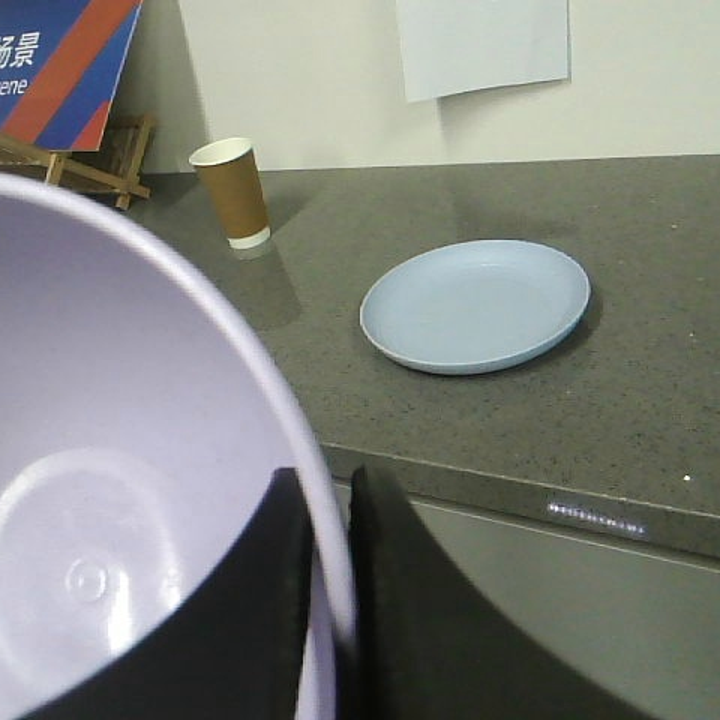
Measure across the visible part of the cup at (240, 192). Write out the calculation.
Actual span ≈ 15.1 cm
Edges: (216, 142), (264, 240)
Span in the image = sqrt((264 - 216)^2 + (240 - 142)^2) = 109 px
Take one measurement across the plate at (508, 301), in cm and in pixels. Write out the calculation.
Actual span ≈ 22.2 cm
Edges: (362, 326), (590, 288)
Span in the image = sqrt((590 - 362)^2 + (326 - 288)^2) = 231 px
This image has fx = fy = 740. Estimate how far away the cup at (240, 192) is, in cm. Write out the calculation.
Distance from the camera = focal length * actual span / span in the image = 740 * 15.1 / 109 = 102.5 cm
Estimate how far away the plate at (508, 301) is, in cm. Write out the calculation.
Distance from the camera = focal length * actual span / span in the image = 740 * 22.2 / 231 = 71.1 cm
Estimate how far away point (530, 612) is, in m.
0.670
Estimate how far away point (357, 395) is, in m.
0.703
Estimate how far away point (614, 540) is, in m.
0.571
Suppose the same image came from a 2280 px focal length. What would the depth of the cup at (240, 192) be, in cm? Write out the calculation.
Distance from the camera = focal length * actual span / span in the image = 2280 * 15.1 / 109 = 315.9 cm
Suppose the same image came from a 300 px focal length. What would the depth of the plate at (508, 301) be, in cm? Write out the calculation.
Distance from the camera = focal length * actual span / span in the image = 300 * 22.2 / 231 = 28.8 cm
